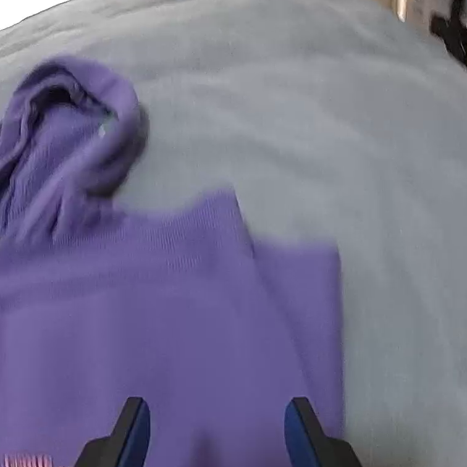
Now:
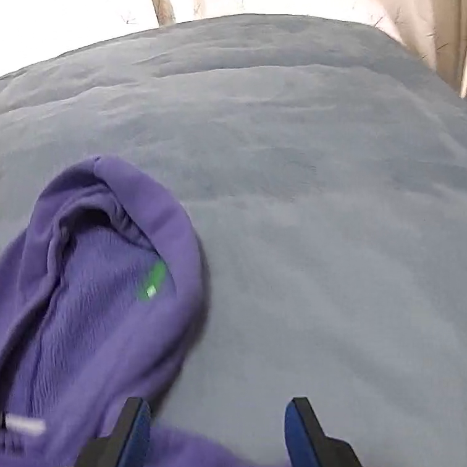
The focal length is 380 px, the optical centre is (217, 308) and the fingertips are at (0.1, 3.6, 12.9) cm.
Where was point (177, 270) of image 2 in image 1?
[121, 110]
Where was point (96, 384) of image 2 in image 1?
[57, 191]
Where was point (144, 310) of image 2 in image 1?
[96, 140]
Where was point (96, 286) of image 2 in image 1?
[59, 138]
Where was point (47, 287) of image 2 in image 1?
[20, 146]
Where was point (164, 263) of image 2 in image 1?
[111, 114]
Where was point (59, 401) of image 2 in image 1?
[27, 211]
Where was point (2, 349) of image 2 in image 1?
out of view
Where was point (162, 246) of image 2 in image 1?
[110, 101]
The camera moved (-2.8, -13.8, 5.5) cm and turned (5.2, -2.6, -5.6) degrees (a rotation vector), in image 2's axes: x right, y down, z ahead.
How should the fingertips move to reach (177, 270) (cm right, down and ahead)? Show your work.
In image 1: (121, 110)
Lens distortion: too large to triangulate
Estimated depth ≈ 27.5 cm
Right of the camera = (x - centre x) * depth / focal length = (177 - 217) * 27.5 / 380 = -2.9 cm
Down from the camera = (y - centre y) * depth / focal length = (270 - 308) * 27.5 / 380 = -2.8 cm
Offset = (right, down, depth) - fingertips = (-2.9, -2.8, 27.5) - (0.1, 3.6, 12.9) = (-3.0, -6.4, 14.6) cm
If I closed now, would that point be between the fingertips? no
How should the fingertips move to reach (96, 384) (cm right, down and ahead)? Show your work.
In image 1: (57, 191)
Lens distortion: too large to triangulate
Estimated depth ≈ 25.1 cm
Right of the camera ≈ -8.4 cm
Down from the camera ≈ 5.3 cm
Offset = (right, down, depth) - fingertips = (-8.4, 5.3, 25.1) - (0.1, 3.6, 12.9) = (-8.5, 1.7, 12.2) cm
If I closed now, would that point be between the fingertips? no
